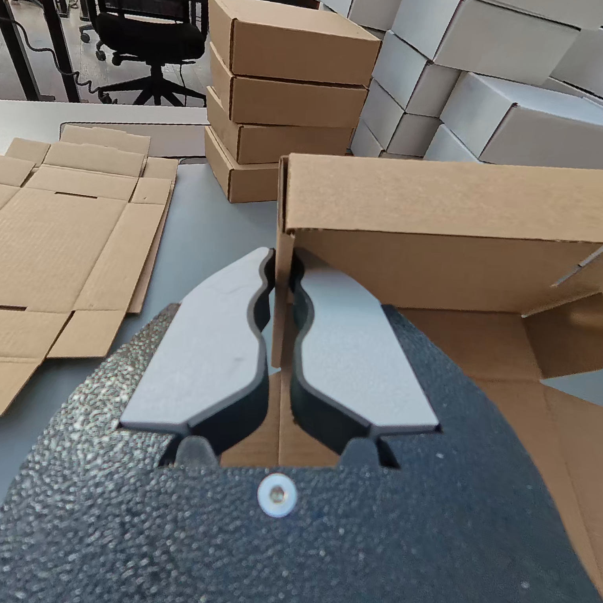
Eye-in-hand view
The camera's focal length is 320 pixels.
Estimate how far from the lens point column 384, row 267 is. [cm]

16.1 cm

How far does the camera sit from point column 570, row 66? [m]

0.384 m

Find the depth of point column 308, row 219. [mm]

93 mm

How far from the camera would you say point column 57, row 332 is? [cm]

21.2 cm

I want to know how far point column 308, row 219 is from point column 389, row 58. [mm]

421 mm

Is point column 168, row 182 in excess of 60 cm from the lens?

No

